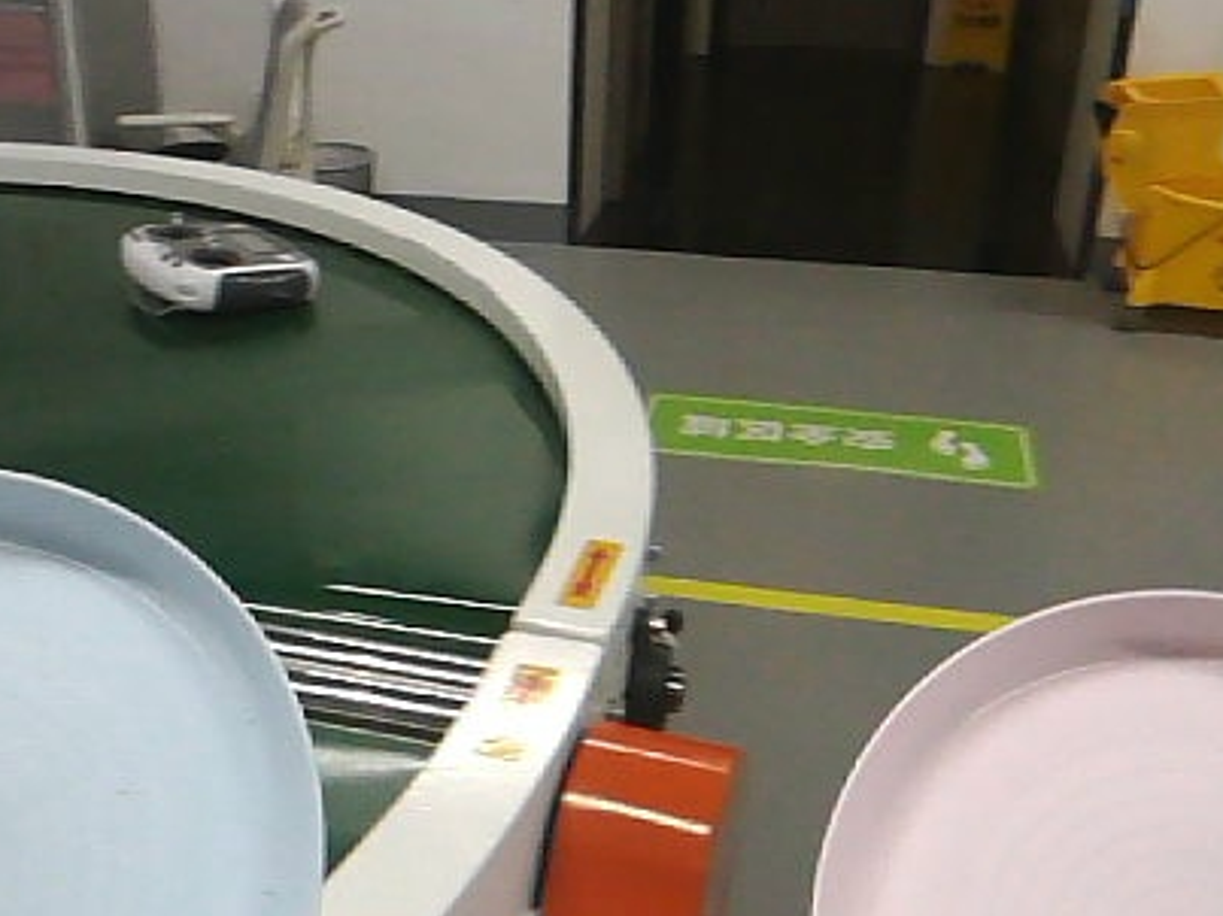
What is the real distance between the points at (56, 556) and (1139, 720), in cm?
27.9
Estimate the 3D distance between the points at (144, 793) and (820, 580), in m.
2.142
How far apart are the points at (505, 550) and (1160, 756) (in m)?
0.677
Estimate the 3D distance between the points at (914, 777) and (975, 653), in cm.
3.7
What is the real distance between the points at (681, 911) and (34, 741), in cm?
46.7
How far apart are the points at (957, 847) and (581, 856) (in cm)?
34.5
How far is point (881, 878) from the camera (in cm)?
38.2
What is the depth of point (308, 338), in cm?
140.3
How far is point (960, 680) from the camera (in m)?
0.386
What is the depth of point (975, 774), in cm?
39.0
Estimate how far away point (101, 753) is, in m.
0.355
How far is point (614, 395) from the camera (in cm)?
126.1
